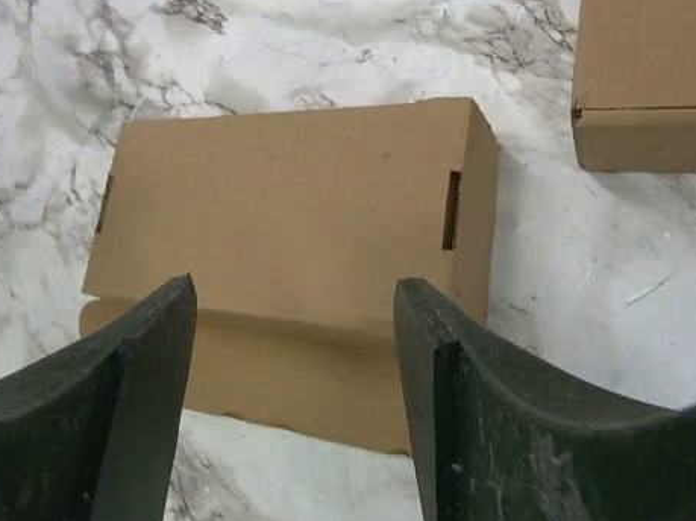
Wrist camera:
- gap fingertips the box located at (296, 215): 0.095 metres.
